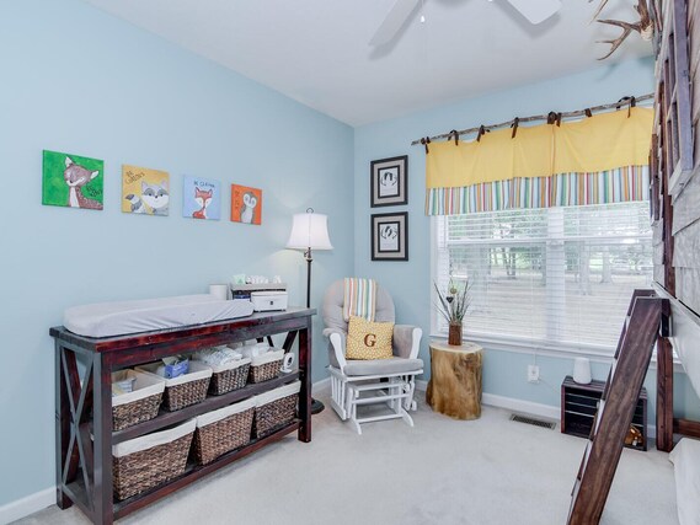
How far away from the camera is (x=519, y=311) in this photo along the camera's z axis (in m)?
3.29

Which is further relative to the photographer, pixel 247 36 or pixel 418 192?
pixel 418 192

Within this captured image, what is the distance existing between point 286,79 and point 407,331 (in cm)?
215

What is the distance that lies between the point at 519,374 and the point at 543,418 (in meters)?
0.35

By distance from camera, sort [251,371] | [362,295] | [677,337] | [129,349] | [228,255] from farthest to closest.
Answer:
[362,295] → [228,255] → [251,371] → [129,349] → [677,337]

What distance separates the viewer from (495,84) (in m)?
3.17

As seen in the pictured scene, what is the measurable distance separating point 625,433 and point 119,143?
8.87ft

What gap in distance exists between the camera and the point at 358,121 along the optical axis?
401 cm

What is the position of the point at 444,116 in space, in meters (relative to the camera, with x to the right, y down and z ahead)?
(0.84, -1.29, 3.61)

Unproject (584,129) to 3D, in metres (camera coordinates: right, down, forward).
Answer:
(1.68, -0.95, 2.92)

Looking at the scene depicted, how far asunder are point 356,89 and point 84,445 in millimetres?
2903

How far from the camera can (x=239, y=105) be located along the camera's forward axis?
3.00 m

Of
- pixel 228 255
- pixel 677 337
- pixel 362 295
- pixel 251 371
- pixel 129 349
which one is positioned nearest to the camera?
pixel 677 337

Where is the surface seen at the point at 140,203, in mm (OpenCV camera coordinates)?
(-1226, -347, 2418)

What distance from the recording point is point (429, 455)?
2.50 meters

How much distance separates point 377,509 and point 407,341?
141 cm

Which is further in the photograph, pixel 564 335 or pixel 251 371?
pixel 564 335

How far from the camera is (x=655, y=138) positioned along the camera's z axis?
1.99 meters

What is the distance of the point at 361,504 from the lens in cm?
201

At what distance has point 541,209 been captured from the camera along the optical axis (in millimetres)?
3181

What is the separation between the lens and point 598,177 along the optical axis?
2.85 m

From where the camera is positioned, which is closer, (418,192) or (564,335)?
(564,335)

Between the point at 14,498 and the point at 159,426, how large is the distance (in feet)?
2.43
